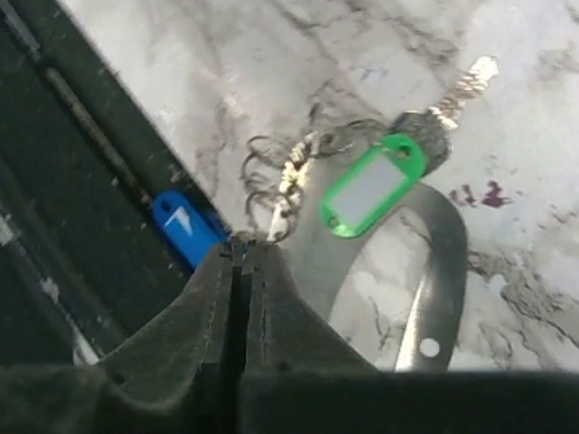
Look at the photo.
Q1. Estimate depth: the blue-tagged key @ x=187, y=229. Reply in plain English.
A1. Close to 286 mm.

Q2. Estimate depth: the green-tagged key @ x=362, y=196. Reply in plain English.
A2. Close to 252 mm.

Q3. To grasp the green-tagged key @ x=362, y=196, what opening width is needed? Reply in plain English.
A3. Maybe 22 mm.

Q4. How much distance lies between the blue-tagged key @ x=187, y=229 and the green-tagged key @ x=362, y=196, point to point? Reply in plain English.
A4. About 84 mm.

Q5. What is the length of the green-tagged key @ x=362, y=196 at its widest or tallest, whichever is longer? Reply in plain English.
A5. 49 mm.

